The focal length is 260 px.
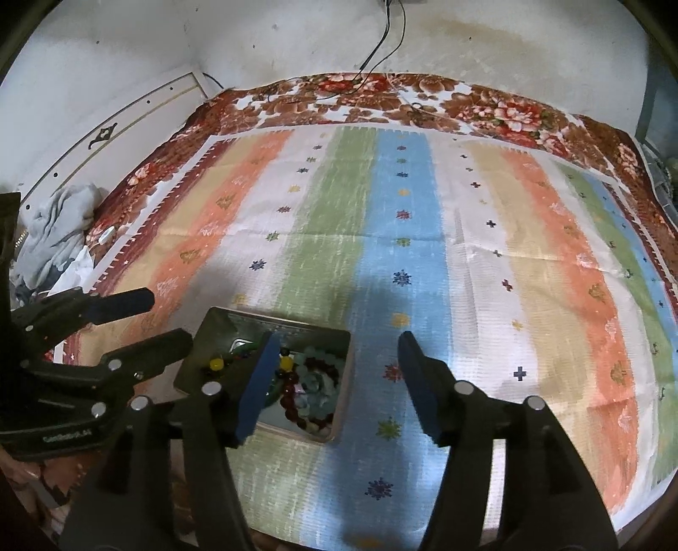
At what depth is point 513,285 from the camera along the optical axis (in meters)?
0.287

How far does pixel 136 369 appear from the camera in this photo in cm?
8.9

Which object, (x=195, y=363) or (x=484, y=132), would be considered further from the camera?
(x=484, y=132)

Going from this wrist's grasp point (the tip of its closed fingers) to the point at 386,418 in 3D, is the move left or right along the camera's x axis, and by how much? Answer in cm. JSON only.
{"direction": "right", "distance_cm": 4.3}

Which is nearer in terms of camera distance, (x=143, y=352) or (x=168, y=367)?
(x=143, y=352)

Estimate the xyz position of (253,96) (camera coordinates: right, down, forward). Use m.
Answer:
(-0.344, -0.720, 0.829)

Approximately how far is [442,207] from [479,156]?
25.3cm

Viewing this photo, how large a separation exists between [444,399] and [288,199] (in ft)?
1.370

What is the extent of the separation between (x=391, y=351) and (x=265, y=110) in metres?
0.881

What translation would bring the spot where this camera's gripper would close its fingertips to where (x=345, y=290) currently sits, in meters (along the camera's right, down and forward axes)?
(0.007, -0.017, 0.181)

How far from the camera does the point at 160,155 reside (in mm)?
678

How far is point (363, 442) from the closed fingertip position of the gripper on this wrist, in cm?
13.7

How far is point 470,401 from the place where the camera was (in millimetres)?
70

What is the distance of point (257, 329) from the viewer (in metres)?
0.250

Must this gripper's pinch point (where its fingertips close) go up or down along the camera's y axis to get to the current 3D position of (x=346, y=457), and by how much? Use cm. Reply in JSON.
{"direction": "down", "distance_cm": 12.8}

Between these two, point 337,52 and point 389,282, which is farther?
point 337,52

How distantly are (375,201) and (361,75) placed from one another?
2.523 feet

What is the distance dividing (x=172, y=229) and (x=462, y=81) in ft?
3.422

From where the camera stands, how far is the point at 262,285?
1.062ft

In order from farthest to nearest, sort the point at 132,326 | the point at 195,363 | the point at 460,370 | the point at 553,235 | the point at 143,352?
1. the point at 553,235
2. the point at 132,326
3. the point at 460,370
4. the point at 195,363
5. the point at 143,352

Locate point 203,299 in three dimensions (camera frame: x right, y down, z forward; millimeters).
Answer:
(-181, 33, 313)

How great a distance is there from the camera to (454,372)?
0.231 m

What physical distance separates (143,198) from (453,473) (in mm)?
770

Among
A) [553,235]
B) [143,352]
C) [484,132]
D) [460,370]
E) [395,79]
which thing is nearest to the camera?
[143,352]

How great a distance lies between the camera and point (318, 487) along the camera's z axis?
0.172m

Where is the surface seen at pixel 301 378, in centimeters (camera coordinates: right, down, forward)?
(-3.8, 10.4, 24.3)

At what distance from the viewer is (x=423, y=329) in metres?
0.267
